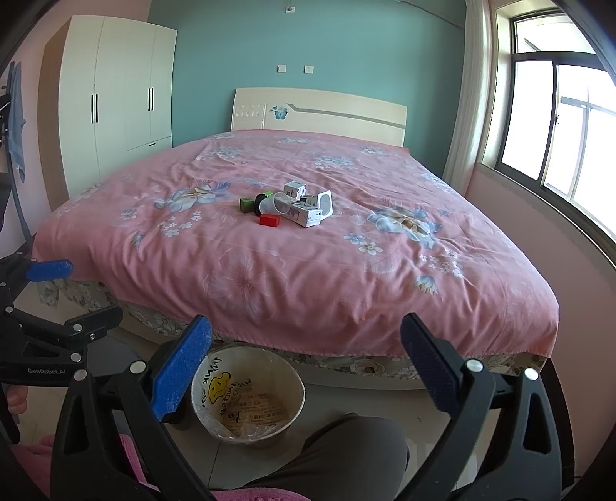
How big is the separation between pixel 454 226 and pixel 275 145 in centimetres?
122.3

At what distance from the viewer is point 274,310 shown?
1.300 ft

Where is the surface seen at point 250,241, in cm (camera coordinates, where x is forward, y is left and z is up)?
(43.8, 10.4, 2.2)

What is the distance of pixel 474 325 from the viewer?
0.36m

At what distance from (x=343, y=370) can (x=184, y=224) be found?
493 mm

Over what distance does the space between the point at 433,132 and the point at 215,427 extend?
2771 mm

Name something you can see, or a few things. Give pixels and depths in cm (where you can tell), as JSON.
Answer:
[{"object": "pale curtain", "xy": [466, 108], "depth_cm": 147.1}, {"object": "window", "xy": [558, 127]}, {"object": "teal wall", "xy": [320, 46]}, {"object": "tall white wardrobe", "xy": [115, 93]}, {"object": "wide bed", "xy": [308, 270], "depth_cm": 40.6}]

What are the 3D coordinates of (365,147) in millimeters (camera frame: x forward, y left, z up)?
(1785, -498, 877)

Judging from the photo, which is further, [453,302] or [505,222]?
[505,222]

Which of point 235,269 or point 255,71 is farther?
point 255,71

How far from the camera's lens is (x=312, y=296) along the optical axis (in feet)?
1.28

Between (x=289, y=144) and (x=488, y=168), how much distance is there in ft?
5.37

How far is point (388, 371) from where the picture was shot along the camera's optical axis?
0.46 m

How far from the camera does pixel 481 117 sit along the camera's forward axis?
136.0 cm

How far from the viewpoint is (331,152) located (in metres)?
1.40

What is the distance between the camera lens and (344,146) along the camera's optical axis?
1695mm

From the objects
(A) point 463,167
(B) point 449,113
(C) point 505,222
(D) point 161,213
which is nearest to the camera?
(D) point 161,213

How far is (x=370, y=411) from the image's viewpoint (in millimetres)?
643
